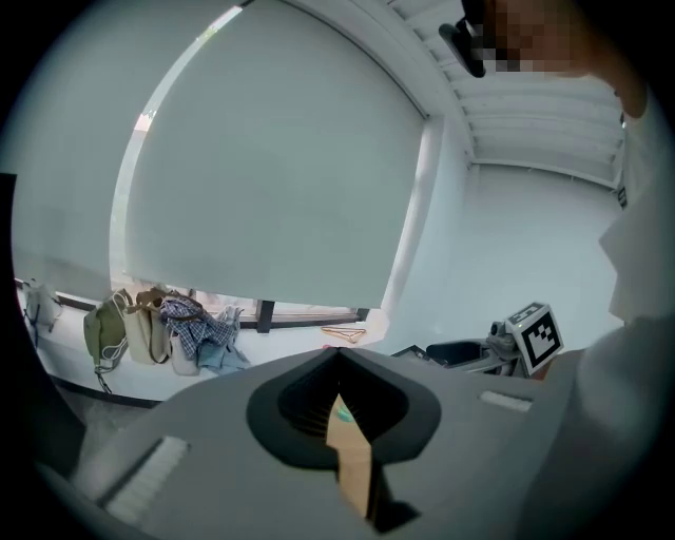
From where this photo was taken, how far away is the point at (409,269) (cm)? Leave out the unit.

122.0

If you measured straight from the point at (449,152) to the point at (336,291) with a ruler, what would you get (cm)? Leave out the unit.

173.6

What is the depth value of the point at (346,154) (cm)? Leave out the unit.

82.6

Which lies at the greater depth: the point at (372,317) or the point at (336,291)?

point at (372,317)

